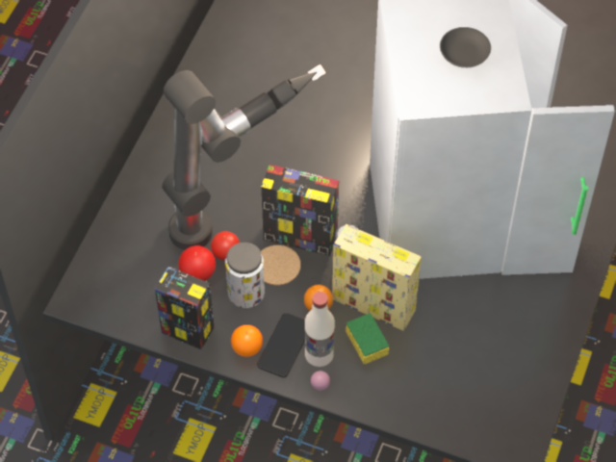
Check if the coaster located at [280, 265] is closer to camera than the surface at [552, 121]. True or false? False
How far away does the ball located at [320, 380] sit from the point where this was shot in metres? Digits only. 3.34
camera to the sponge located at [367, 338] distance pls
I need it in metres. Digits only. 3.39
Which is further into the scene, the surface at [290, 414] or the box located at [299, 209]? surface at [290, 414]
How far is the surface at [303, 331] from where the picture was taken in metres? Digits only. 3.43
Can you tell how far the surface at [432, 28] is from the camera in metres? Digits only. 3.14
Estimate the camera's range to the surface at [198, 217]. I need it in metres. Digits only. 3.49
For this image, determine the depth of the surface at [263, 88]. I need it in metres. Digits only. 3.80
